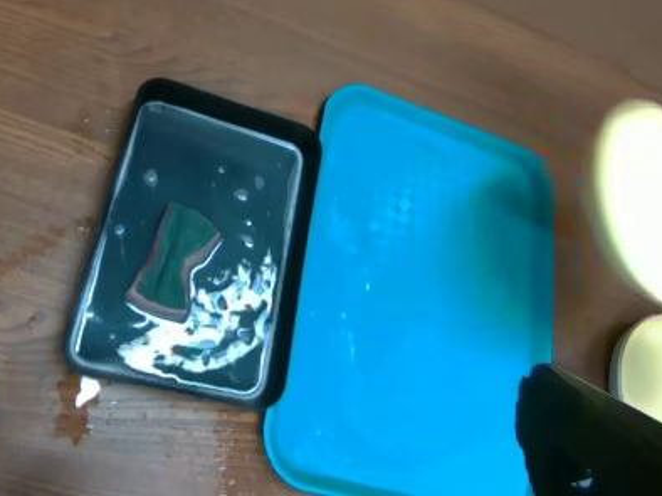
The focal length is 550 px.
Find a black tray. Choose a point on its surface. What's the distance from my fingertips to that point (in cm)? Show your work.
Where the fingertips would meet: at (250, 388), depth ≈ 9.5 cm
Black tray: at (222, 158), depth ≈ 53.9 cm
Forward = object depth − fingertip depth = 53.9 − 9.5 = 44.4 cm
Right of the fingertips ≈ -3.2 cm
Down from the fingertips ≈ -7.0 cm
Total distance = √(forward² + right² + down²) = √(44.4² + (-3.2)² + (-7.0)²) = 45.1 cm
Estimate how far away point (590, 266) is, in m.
0.65
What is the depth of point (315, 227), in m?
0.55
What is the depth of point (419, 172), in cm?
61.4
